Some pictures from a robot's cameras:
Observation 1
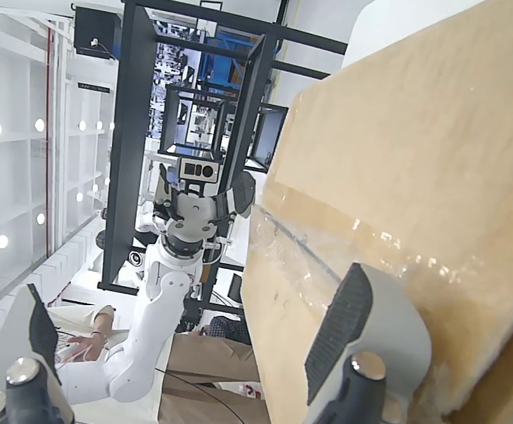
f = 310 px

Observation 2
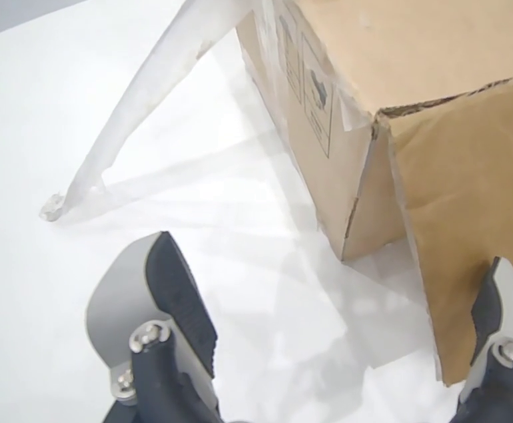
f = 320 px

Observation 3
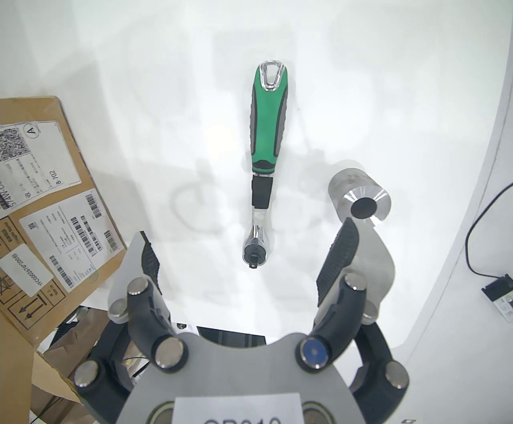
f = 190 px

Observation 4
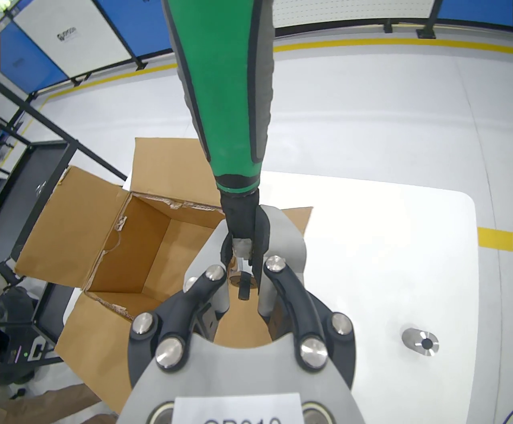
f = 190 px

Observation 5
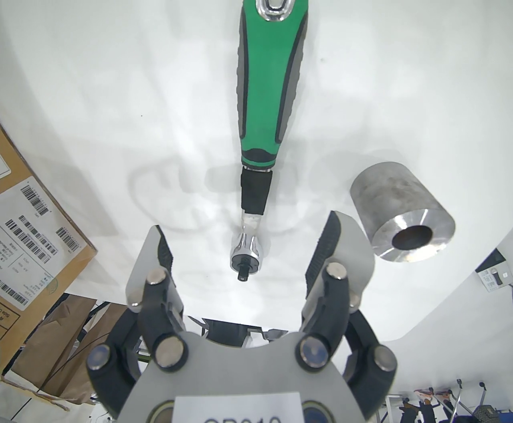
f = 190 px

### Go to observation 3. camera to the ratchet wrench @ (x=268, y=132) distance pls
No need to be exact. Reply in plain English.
The camera is 16 centimeters from the ratchet wrench @ (x=268, y=132).

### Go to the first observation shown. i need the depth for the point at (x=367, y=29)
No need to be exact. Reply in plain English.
Roughly 61 centimeters from the viewpoint.

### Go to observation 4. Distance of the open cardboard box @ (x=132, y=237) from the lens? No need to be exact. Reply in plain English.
Looks like 45 centimeters.

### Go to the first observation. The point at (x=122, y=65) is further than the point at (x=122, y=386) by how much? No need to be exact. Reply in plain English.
18 centimeters, approximately.

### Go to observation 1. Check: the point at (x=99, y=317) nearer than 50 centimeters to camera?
No

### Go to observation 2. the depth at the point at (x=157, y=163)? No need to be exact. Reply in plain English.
Its depth is about 31 centimeters.

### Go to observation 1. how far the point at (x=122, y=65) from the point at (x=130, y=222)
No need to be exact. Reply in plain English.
It's about 49 centimeters.

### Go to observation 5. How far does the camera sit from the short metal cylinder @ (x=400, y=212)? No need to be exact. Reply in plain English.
About 9 centimeters from the camera.

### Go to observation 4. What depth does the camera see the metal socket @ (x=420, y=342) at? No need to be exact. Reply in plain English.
Maybe 29 centimeters.

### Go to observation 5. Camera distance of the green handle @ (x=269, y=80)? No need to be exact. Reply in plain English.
The depth is 9 centimeters.

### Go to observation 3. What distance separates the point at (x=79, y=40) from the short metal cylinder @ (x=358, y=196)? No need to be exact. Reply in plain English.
I'd say 31 centimeters.

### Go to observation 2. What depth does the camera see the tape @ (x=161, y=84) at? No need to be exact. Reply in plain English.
That's 19 centimeters.

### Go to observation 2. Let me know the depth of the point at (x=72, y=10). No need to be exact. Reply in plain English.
Around 42 centimeters.

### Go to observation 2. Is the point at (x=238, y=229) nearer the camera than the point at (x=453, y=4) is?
No

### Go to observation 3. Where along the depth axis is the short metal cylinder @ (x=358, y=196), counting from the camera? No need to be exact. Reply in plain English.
The depth is 15 centimeters.

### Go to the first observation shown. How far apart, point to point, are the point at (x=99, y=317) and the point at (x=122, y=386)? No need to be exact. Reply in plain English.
58 centimeters or so.

